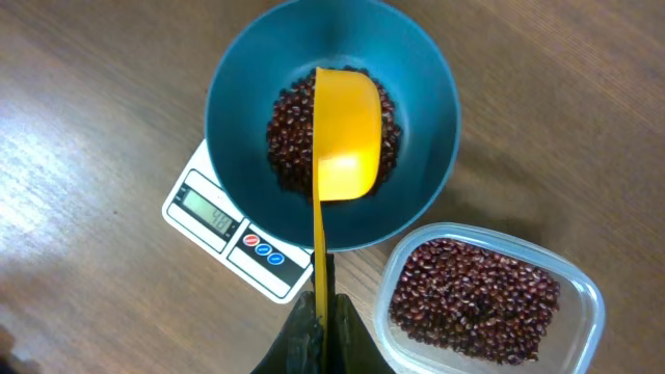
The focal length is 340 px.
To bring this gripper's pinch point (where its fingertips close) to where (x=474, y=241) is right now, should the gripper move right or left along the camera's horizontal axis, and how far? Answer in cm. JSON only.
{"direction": "right", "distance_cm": 10.8}

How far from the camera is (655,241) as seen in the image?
12.08 inches

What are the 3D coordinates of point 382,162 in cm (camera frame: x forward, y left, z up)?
(28.0, -4.4, 2.0)

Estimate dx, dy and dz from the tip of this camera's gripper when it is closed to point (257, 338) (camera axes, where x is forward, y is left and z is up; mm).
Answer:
(246, 73, -119)

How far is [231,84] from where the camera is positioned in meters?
0.237

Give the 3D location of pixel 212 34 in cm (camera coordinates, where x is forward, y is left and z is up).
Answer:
(32.6, 11.4, 14.8)

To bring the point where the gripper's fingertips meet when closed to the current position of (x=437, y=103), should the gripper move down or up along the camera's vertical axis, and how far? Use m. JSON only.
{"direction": "up", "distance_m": 0.093}

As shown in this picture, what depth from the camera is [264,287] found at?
12.63 inches

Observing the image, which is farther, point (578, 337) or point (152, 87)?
point (152, 87)

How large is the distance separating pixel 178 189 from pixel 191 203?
18mm

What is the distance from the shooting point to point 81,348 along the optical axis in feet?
1.171

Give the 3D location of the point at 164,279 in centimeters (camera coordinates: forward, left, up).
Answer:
(34.5, 16.9, -9.6)

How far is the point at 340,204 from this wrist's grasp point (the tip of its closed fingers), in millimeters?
189

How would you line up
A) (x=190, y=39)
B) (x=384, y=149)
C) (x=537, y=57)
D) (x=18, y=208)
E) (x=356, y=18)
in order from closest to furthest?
(x=356, y=18), (x=384, y=149), (x=537, y=57), (x=190, y=39), (x=18, y=208)

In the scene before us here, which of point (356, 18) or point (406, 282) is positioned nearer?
point (356, 18)

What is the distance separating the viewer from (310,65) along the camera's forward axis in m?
0.278

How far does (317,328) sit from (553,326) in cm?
29.0

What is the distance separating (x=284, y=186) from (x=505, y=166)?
8.06 inches

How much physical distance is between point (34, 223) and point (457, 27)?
1.539 feet

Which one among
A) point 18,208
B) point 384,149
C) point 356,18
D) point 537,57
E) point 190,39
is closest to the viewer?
point 356,18

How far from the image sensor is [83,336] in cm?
35.6

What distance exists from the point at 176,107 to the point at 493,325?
1.167 feet

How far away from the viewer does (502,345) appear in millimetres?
286

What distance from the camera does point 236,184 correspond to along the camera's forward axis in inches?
9.47

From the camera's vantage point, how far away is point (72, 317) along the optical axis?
1.166 feet

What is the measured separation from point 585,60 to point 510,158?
0.356 ft

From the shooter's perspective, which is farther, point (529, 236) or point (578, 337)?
point (529, 236)
